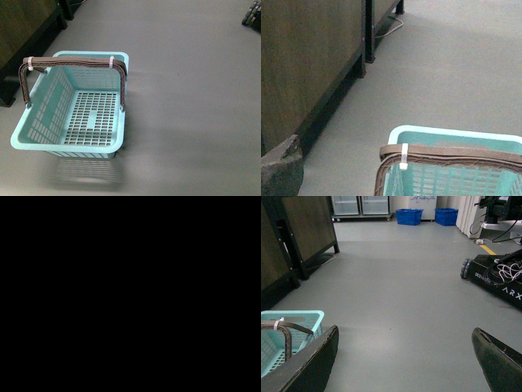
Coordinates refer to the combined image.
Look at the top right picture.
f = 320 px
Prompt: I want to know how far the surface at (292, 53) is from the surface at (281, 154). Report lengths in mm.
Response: roughly 625 millimeters

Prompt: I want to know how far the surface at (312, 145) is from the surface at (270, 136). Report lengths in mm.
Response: roughly 257 millimeters

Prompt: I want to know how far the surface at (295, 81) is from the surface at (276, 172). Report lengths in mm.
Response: roughly 658 millimeters

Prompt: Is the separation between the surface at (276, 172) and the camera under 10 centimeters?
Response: yep

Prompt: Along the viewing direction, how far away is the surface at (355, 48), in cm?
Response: I'd estimate 110.4 centimeters.

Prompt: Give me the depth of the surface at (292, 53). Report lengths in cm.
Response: It's roughly 67.7 centimeters from the lens.

